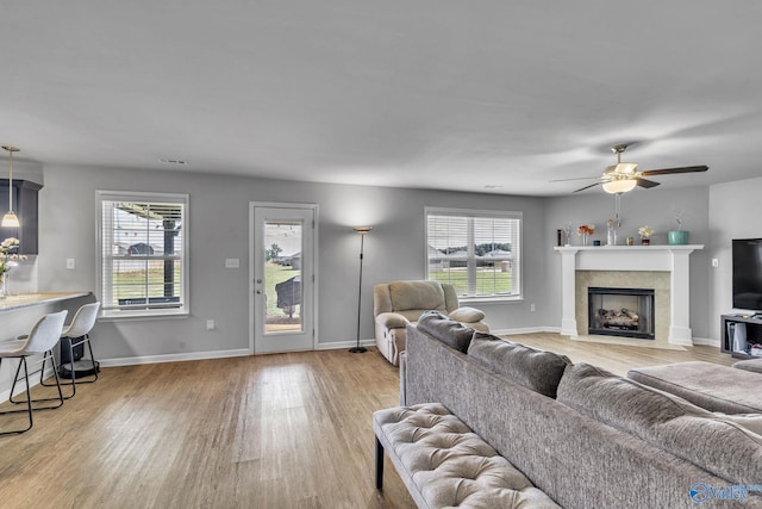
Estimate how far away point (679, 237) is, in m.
5.383
